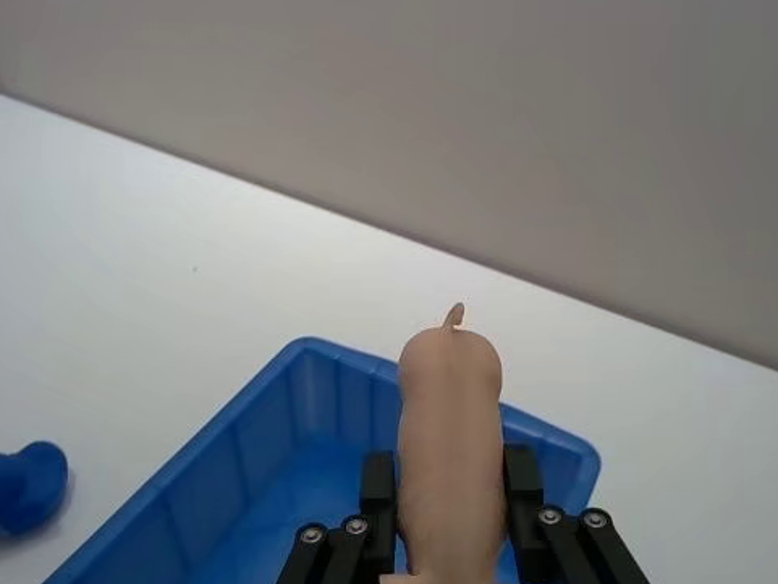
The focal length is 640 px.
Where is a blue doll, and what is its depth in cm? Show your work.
Location: (15, 489)
Opposite edges: (4, 453), (25, 534)
Size in the image = √((25 − 4)² + (534 − 453)²) = 84 px
Actual size ≈ 4.4 cm
Depth = focal length × actual size ÷ size in the image = 640 × 4.4 ÷ 84 = 33.5 cm
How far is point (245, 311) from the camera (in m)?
0.48
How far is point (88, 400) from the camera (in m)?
0.41
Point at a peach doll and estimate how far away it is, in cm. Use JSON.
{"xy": [447, 403], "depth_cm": 16.6}
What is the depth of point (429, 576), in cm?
14.9
